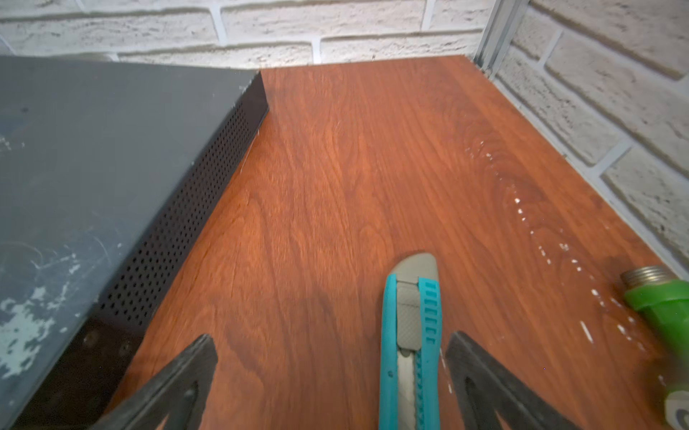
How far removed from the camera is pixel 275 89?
34.2cm

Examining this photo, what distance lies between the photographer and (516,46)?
0.377 metres

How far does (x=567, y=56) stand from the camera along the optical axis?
30.2 cm

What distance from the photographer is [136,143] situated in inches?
7.50

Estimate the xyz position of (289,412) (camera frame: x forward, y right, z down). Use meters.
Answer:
(0.127, -0.025, 0.098)

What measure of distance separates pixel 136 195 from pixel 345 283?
0.149 m

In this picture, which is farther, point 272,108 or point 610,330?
point 272,108

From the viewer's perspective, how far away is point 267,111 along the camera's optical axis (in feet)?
1.011

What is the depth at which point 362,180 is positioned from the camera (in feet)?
0.754

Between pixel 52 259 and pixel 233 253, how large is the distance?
9.2 cm

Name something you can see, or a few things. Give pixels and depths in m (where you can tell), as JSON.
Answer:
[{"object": "large grey flat box", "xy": [92, 167], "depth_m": 0.175}, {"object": "green fitting", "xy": [659, 298]}, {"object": "teal utility knife", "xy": [410, 334], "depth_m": 0.138}]

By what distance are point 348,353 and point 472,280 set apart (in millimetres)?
99

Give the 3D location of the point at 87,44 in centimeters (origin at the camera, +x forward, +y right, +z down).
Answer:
(37.3, -38.7, -24.3)

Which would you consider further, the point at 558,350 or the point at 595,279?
the point at 595,279

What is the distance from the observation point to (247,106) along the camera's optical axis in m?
0.255

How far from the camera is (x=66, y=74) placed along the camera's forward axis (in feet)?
0.861

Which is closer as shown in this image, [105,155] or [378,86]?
[105,155]

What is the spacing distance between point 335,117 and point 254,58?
0.724 ft
